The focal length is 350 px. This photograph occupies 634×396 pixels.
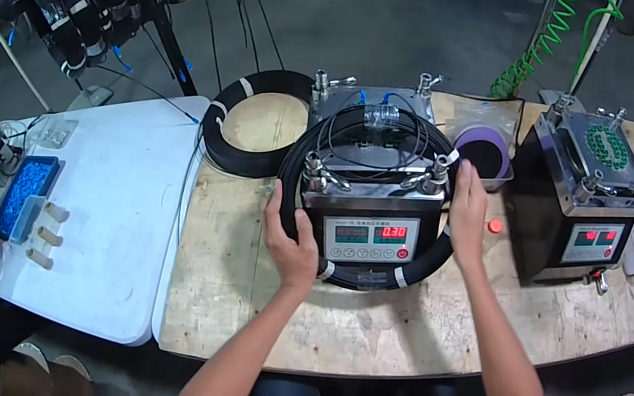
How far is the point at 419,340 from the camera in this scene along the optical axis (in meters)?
0.595

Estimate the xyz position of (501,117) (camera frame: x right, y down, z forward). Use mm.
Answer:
(408, -179, 670)

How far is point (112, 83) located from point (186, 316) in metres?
2.536

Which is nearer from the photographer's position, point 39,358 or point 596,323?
point 596,323

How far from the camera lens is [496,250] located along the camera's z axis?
2.212ft

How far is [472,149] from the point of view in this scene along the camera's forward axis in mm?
693

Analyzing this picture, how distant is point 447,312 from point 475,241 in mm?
235

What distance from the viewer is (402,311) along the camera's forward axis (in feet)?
2.062

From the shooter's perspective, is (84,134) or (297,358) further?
(84,134)

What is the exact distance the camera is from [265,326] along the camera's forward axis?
453 millimetres

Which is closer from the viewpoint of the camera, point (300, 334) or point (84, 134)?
point (300, 334)

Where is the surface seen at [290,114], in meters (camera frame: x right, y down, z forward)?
(-0.071, -0.224, 0.900)

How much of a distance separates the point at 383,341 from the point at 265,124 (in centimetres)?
60.3

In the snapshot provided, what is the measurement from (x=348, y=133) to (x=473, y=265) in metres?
0.261

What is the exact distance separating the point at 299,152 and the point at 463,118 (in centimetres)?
42.7

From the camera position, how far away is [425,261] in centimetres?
52.6

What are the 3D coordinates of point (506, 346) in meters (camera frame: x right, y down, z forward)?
(0.254, 0.201, 0.383)

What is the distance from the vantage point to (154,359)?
4.635 feet

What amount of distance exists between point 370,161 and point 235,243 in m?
0.376

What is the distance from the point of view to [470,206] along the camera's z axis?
45.1 cm

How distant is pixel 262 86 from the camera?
931 millimetres
